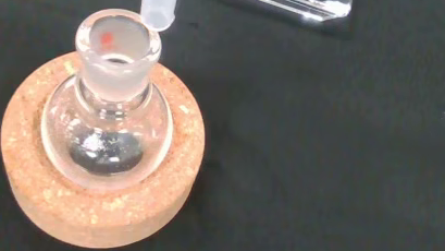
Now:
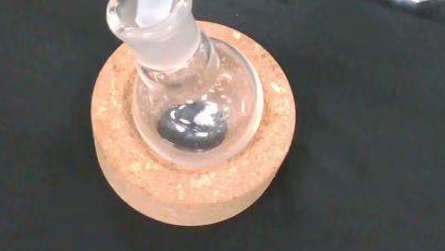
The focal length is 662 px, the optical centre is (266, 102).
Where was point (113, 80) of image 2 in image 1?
[22, 110]
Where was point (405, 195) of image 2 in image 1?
[315, 204]
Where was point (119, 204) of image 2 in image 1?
[33, 230]
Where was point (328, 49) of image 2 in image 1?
[237, 69]
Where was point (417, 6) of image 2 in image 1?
[320, 24]
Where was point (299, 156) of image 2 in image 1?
[213, 173]
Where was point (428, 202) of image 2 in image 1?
[336, 209]
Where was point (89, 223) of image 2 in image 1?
out of view
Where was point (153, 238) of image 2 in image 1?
out of view
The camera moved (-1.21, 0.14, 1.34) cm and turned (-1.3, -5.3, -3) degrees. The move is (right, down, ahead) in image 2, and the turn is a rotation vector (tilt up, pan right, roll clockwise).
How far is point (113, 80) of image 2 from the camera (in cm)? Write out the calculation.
In image 1: (22, 110)
Lens distortion: small
With the camera's turn undone = (22, 110) rotated by (1.3, 5.3, 3) degrees = (90, 84)
Disparity in x = 90 - 113 = -23 px
Pixels from centre = 90 - 266 = -176 px
Depth = (focal length × move right - pixels from centre × move ahead) / disparity = (662 × (-1.21) - (-176) × 1.34) / (-23) = (-801.02 - (-235.84)) / (-23) = -565.18 / (-23) = 24.6 cm
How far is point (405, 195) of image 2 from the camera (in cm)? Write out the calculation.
In image 1: (315, 204)
Lens distortion: small
With the camera's turn undone = (315, 204) rotated by (1.3, 5.3, 3) degrees = (372, 194)
Disparity in x = 372 - 405 = -33 px
Pixels from centre = 372 - 266 = 106 px
Depth = (focal length × move right - pixels from centre × move ahead) / disparity = (662 × (-1.21) - 106 × 1.34) / (-33) = (-801.02 - 142.04) / (-33) = -943.06 / (-33) = 28.6 cm
